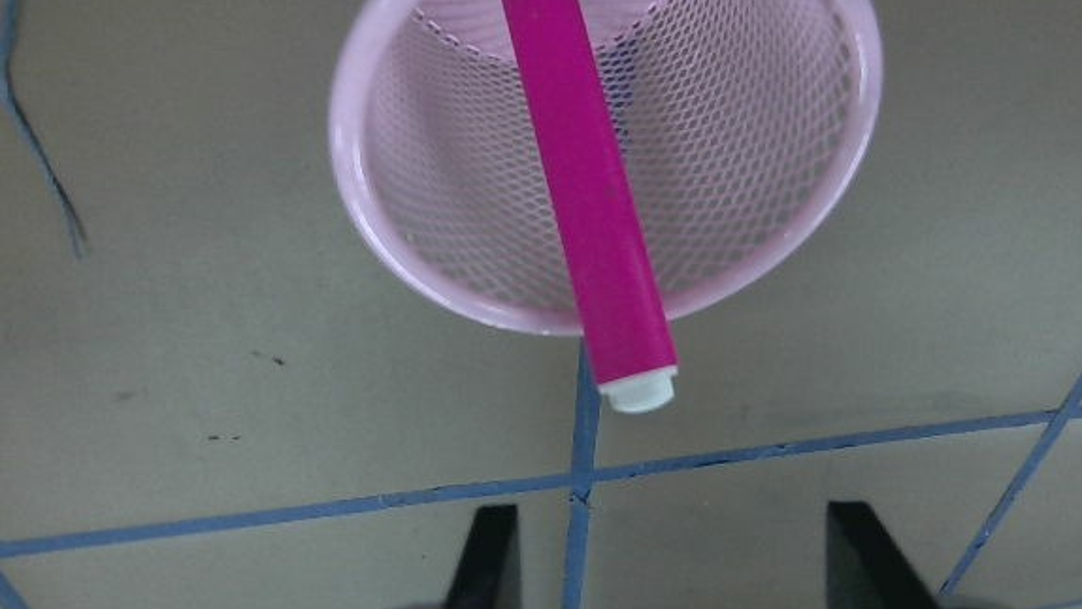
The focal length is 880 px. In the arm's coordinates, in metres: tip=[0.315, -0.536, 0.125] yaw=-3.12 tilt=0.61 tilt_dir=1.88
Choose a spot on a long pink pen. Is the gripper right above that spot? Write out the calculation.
Long pink pen: at (579, 187)
Spot straight below the gripper: (553, 146)
Error right in the picture ≈ -0.008 m (measured parallel to the ground, though from here the point appears right of the landing spot)
Error up in the picture ≈ 0.056 m (measured parallel to the ground, though from here the point appears below the landing spot)
Picture right, in the arm's axes = (cos(yaw), sin(yaw)) = (cos(-3.12), sin(-3.12)) = (-1.000, -0.022)
Picture up, in the arm's axes = (-sin(yaw), cos(yaw)) = (0.022, -1.000)
Move = error right × picture right + error up × picture up = -0.008 × (-1.000, -0.022) + 0.056 × (0.022, -1.000) = (0.009, -0.056) m
Target = tip + move = (0.315, -0.536) + (0.009, -0.056) = (0.324, -0.592) m
Length of the move = √(0.009² + (-0.056)²) = 0.057 m
Lined up (within 0.02 m)? 0.057 ≥ 0.02, so no
